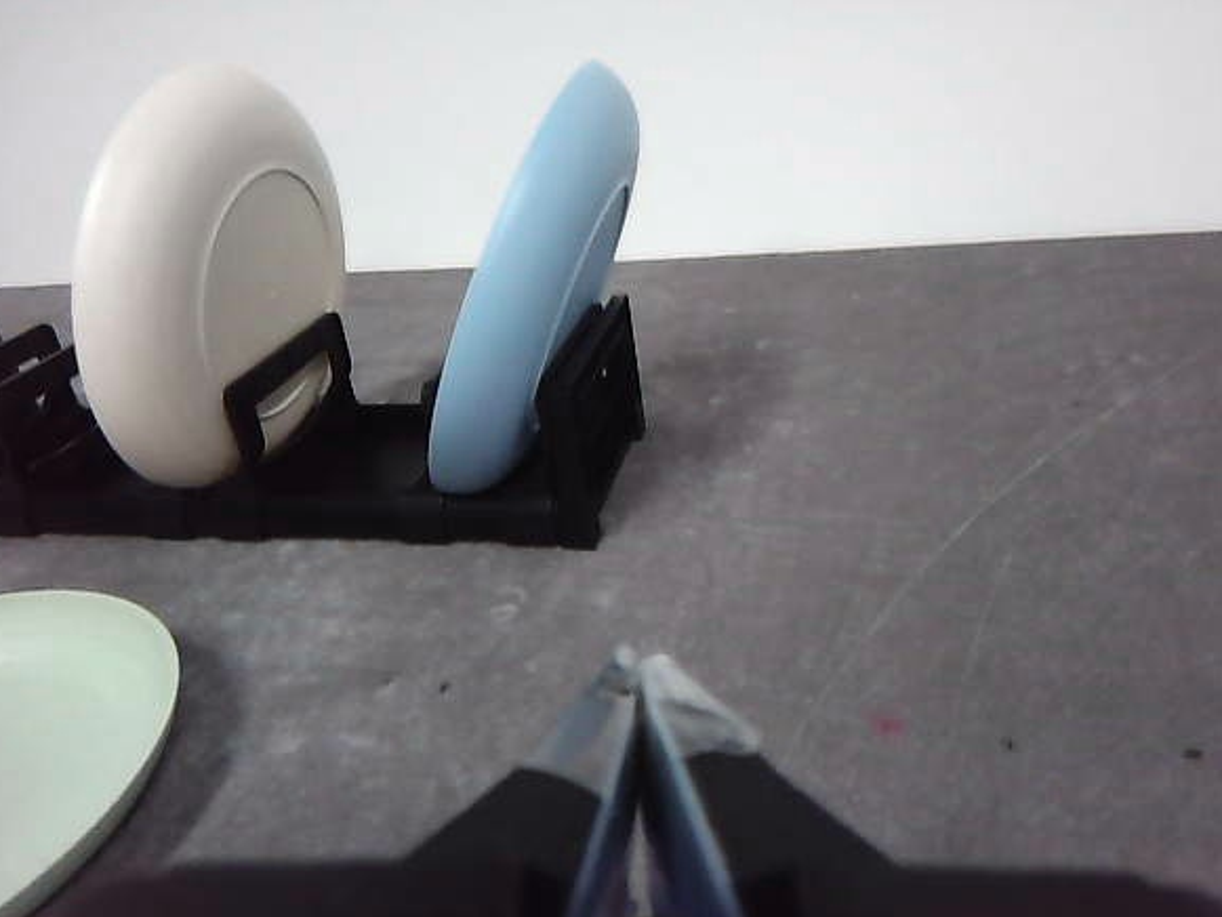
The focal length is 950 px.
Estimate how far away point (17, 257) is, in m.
0.90
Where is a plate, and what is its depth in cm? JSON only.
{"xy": [211, 236], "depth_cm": 39.1}
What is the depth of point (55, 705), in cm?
36.9
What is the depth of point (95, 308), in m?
0.36
